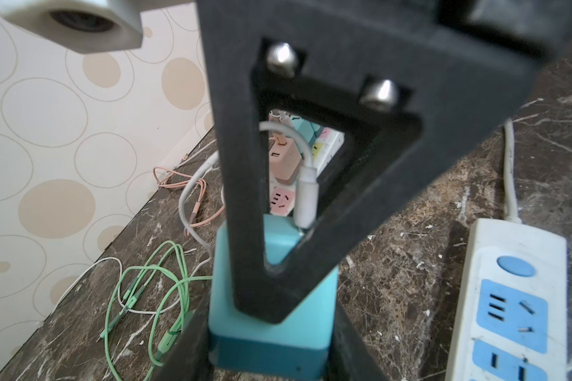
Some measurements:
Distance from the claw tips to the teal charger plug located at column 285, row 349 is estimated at 2 cm.
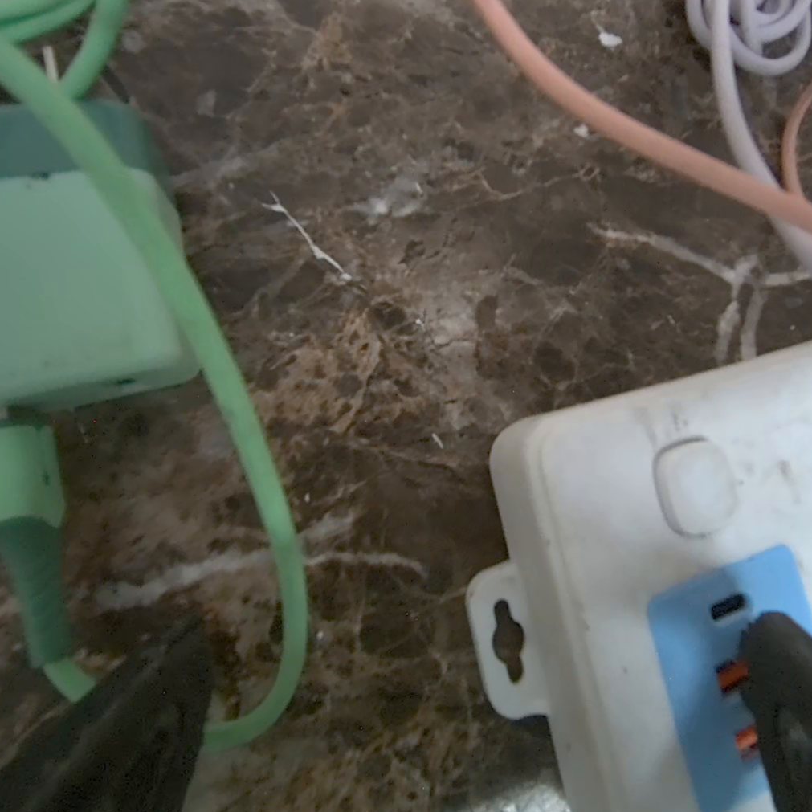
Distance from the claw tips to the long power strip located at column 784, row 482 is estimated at 7 cm.
